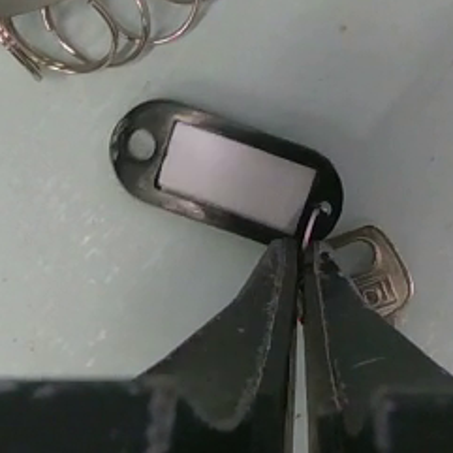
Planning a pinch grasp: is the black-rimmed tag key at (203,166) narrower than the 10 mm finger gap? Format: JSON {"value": false}
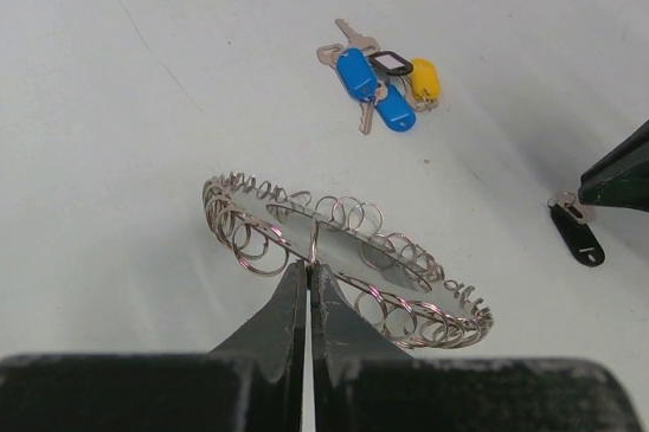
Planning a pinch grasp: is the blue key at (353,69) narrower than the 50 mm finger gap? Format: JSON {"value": true}
